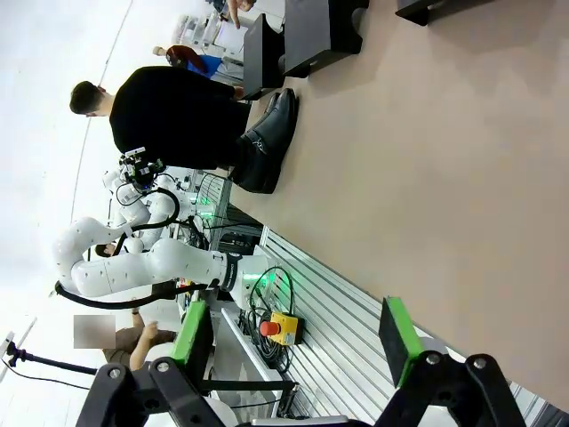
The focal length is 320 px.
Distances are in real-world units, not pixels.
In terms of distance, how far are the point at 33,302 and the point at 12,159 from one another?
8.343 feet

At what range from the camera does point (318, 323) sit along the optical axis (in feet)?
2.457

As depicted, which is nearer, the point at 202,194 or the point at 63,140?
the point at 202,194

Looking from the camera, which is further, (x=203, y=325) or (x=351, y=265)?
(x=351, y=265)

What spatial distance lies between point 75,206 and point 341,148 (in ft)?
18.217

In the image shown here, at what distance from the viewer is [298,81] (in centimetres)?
78.4

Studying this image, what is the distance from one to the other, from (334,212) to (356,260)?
10.4 centimetres

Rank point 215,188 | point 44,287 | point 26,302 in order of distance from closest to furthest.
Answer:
point 215,188 → point 26,302 → point 44,287

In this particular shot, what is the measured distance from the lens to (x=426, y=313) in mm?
317

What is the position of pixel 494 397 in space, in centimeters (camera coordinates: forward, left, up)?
(7.1, -6.2, -5.3)

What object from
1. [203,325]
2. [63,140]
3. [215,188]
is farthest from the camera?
[63,140]

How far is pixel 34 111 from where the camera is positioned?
4199 mm

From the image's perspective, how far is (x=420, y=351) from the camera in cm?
9.6

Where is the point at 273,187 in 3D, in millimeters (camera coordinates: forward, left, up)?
(791, 29, 81)

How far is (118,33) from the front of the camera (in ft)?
15.230

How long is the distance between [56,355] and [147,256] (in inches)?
132.60

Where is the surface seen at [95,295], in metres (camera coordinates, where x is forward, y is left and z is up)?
(0.823, 0.561, -0.223)

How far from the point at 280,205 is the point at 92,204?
5.242m

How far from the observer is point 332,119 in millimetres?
591

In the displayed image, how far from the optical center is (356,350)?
1.977 feet

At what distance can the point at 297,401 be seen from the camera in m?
0.748

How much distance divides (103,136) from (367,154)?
5.575 meters

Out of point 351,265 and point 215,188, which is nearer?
point 351,265
